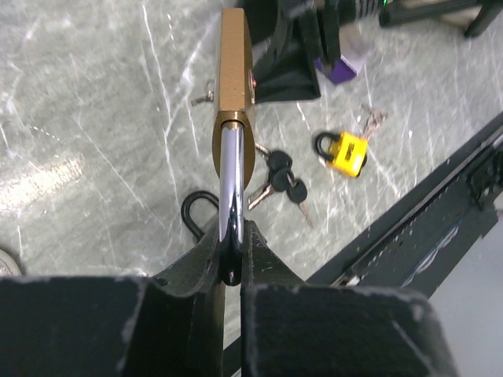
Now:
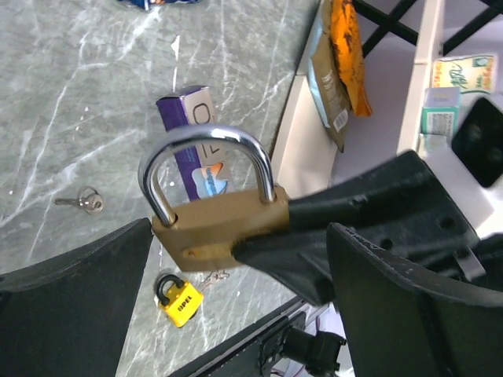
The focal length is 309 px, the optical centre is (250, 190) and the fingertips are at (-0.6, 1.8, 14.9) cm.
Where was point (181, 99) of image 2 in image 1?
out of view
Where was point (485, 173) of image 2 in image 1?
out of view
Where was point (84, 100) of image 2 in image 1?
[163, 9]
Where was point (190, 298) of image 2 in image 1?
[353, 145]
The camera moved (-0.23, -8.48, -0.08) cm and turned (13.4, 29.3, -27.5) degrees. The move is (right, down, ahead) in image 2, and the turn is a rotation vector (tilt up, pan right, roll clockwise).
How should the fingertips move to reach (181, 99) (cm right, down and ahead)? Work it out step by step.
Same point in image 1: out of view, so can't triangulate
Depth ≈ 32.3 cm
Right of the camera = (x − centre x) × depth ÷ focal length = (181 − 250) × 32.3 ÷ 309 = -7.2 cm
Down from the camera = (y − centre y) × depth ÷ focal length = (99 − 190) × 32.3 ÷ 309 = -9.5 cm
From the fingertips = (right, down, depth) − fingertips = (-7.2, -9.5, 32.3) − (-0.6, 1.8, 14.9) = (-6.6, -11.3, 17.4) cm
Between the fingers? no
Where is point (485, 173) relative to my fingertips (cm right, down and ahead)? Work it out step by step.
Same point in image 1: out of view, so can't triangulate
Depth ≈ 17.5 cm
Right of the camera ≈ 13.5 cm
Down from the camera ≈ -1.0 cm
From the fingertips = (right, down, depth) − fingertips = (13.5, -1.0, 17.5) − (-0.6, 1.8, 14.9) = (14.1, -2.8, 2.6) cm
Between the fingers? no
